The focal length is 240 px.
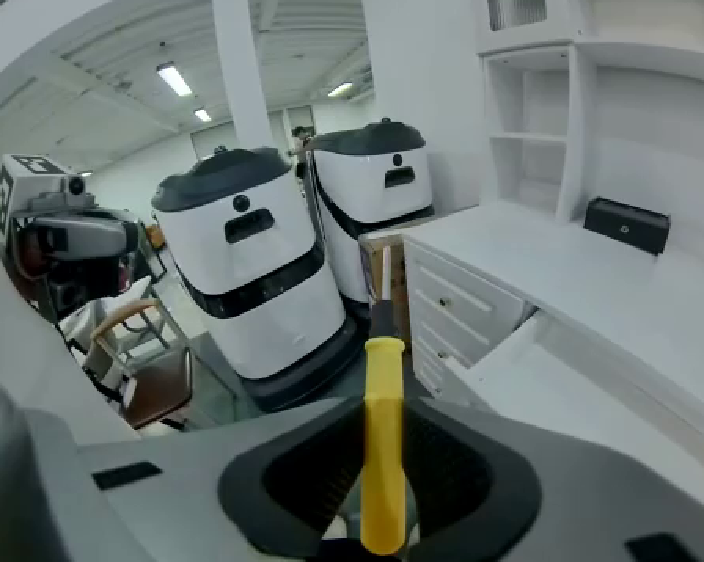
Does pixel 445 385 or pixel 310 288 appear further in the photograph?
pixel 310 288

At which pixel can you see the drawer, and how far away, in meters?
(597, 401), 0.249 meters

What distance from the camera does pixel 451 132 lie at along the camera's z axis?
99.9 centimetres

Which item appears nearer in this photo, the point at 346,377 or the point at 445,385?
the point at 445,385

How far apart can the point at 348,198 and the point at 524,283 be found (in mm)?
787

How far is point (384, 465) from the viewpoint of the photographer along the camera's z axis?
0.095 meters

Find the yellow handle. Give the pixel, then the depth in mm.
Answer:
(384, 434), 101 mm

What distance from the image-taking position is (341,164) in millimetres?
926

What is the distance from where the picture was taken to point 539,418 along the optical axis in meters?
0.272

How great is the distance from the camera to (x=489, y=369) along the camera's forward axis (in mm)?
318

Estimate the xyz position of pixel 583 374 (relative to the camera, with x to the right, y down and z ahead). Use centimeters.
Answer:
(41.7, 17.2, 29.5)

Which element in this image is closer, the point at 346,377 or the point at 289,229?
the point at 289,229

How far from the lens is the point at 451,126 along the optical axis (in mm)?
984

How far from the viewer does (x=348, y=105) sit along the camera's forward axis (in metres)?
4.242

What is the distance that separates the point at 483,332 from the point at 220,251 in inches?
30.52

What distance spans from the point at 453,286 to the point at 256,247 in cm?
61.9

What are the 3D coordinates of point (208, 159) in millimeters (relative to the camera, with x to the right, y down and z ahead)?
(-429, -354, 620)

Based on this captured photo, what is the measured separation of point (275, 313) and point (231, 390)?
2.190 ft

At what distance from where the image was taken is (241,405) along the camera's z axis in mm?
1121
